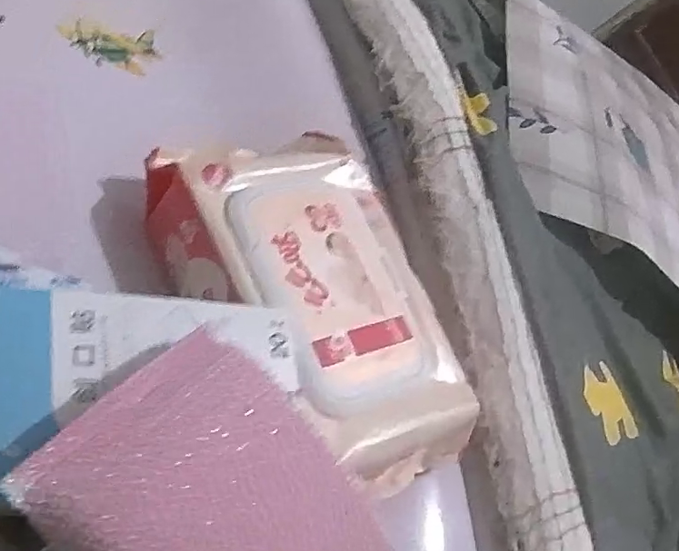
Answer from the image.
Q: Estimate the distance from the camera to pixel [305, 465].
A: around 193 mm
Q: closer to camera: pixel [144, 413] or pixel [357, 281]?
A: pixel [144, 413]
Q: how far away is pixel [420, 487] from the camera in this shot
A: around 357 mm
Q: How far away does pixel [2, 122] sit from the point where this was shot?
A: around 323 mm
Q: How far back from the lens is pixel [669, 181]?
A: around 673 mm
Q: Estimate the true distance between pixel [420, 487] and pixel [2, 122].
A: around 298 mm
Q: Quick one: depth of pixel [102, 212]?
A: around 332 mm
